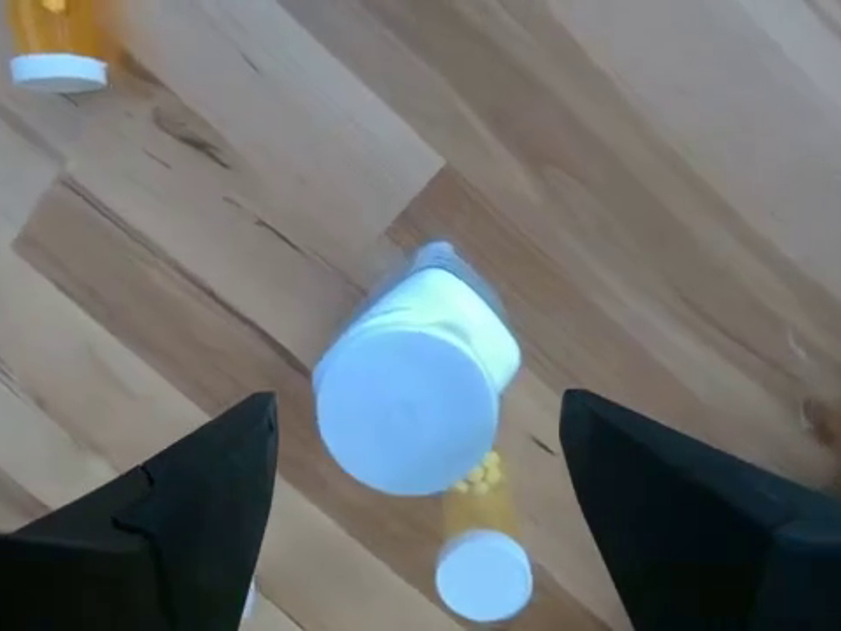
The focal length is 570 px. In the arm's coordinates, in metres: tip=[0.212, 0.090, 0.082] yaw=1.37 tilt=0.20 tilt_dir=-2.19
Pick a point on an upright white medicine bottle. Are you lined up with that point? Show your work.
Upright white medicine bottle: pixel (414, 395)
Going straight down, the gripper lands at: (430, 403)
Offset right in the picture ≈ -0.003 m
Offset up in the picture ≈ 0.001 m
Picture right, in the arm's axes = (cos(yaw), sin(yaw)) = (cos(1.37), sin(1.37)) = (0.199, 0.980)
Picture up, in the arm's axes = (-sin(yaw), cos(yaw)) = (-0.980, 0.199)
Move = offset right * picture right + offset up * picture up = -0.003 * (0.199, 0.980) + 0.001 * (-0.980, 0.199) = (-0.002, -0.003) m
New position = tip + move = (0.212, 0.090) + (-0.002, -0.003) = (0.210, 0.087) m
Length of the move = sqrt((-0.002)^2 + (-0.003)^2) = 0.004 m
Lined up (within 0.02 m)? 0.004 < 0.02, so yes
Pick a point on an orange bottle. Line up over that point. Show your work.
Orange bottle: pixel (477, 544)
Going straight down, the gripper lands at: (430, 403)
Offset right in the picture ≈ 0.012 m
Offset up in the picture ≈ -0.057 m
Picture right, in the arm's axes = (cos(yaw), sin(yaw)) = (cos(1.37), sin(1.37)) = (0.199, 0.980)
Picture up, in the arm's axes = (-sin(yaw), cos(yaw)) = (-0.980, 0.199)
Move = offset right * picture right + offset up * picture up = 0.012 * (0.199, 0.980) + (-0.057) * (-0.980, 0.199) = (0.058, 0.000) m
New position = tip + move = (0.212, 0.090) + (0.058, 0.000) = (0.270, 0.090) m
Length of the move = sqrt(0.058^2 + 0.000^2) = 0.058 m
Already lined up (within 0.02 m)? 0.058 >= 0.02, so no
